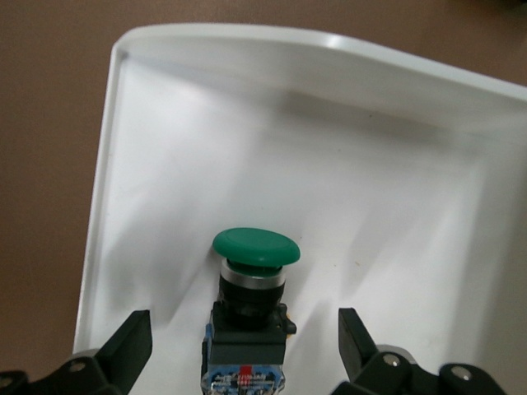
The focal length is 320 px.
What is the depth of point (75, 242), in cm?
22.0
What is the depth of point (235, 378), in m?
0.14
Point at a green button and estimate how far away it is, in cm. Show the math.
Pixel: (254, 248)
Edges: (212, 243), (300, 252)
Size in the image = √((300 − 212)² + (252 − 243)²) = 88 px
Actual size ≈ 3.8 cm
Distance from the camera = focal length × actual size ÷ size in the image = 320 × 3.8 ÷ 88 = 13.8 cm
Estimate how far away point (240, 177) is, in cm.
15.3
